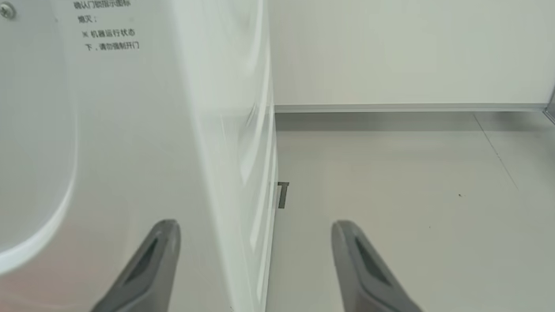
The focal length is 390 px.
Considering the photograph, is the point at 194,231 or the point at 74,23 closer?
the point at 74,23

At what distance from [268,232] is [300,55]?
39.1cm

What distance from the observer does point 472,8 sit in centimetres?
74.8

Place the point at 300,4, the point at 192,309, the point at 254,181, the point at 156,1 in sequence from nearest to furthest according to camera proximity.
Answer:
the point at 156,1
the point at 192,309
the point at 254,181
the point at 300,4

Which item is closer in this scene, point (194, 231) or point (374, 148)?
point (194, 231)

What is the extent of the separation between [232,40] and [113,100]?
0.142 meters

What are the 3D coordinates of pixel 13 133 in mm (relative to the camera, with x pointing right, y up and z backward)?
(-173, 16, -243)

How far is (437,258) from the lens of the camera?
58.9 cm

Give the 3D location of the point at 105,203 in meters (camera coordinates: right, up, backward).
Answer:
(-0.115, -0.030, -0.247)

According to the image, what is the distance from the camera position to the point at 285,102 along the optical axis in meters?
0.861

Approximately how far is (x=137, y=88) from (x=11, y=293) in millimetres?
246

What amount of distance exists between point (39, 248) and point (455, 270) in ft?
1.778

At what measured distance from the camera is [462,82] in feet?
2.683

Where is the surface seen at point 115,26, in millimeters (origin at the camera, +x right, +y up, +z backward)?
(-77, 61, -190)

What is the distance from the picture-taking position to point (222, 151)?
273mm

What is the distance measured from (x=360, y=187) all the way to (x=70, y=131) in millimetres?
594

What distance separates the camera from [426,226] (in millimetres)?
652

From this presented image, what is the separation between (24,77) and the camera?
0.726 feet

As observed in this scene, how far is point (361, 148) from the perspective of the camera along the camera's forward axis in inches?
34.10

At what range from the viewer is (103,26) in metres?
0.190

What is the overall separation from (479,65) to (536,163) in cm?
21.5

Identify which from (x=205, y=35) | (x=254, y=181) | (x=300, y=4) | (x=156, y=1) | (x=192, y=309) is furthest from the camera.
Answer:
(x=300, y=4)
